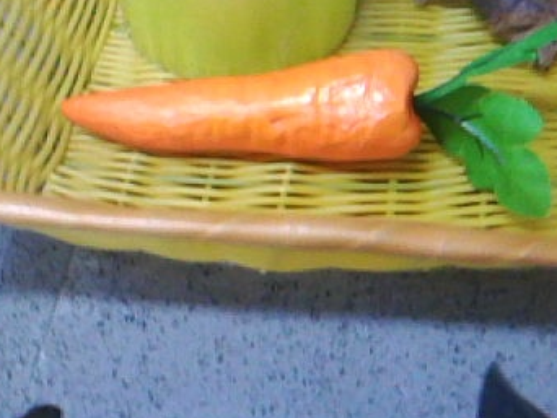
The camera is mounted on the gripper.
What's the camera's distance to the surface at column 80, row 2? Roughly 36.7 cm.
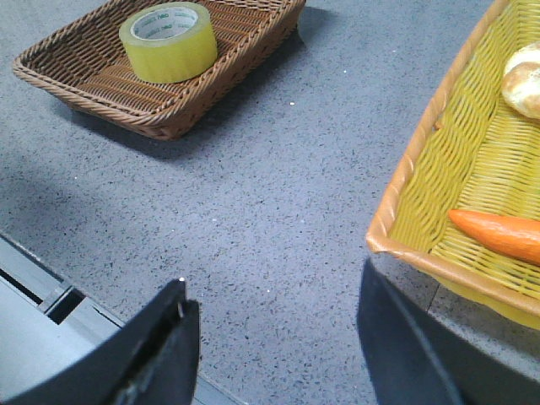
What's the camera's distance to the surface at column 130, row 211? Roughly 39.9 cm.
